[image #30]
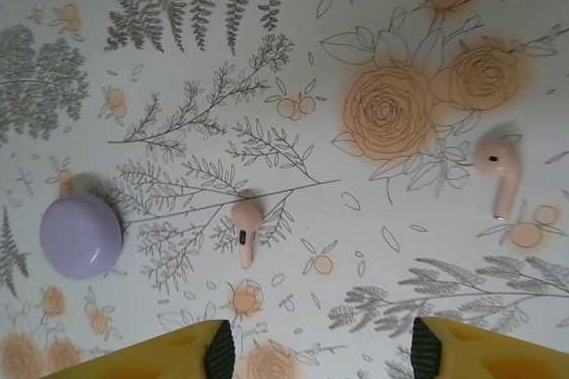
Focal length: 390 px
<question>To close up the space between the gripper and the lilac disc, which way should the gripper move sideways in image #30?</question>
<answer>left</answer>
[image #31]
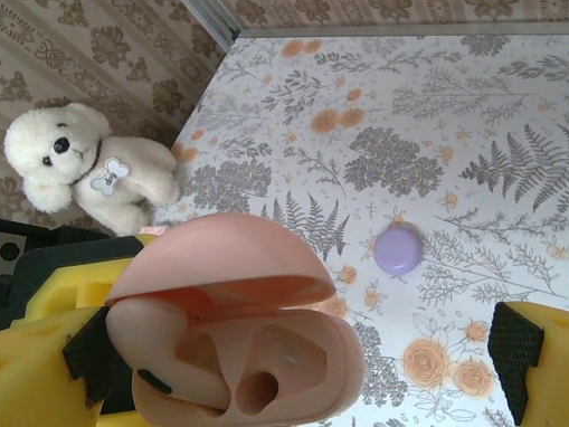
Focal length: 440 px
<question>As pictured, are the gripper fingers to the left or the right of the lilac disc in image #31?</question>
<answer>left</answer>
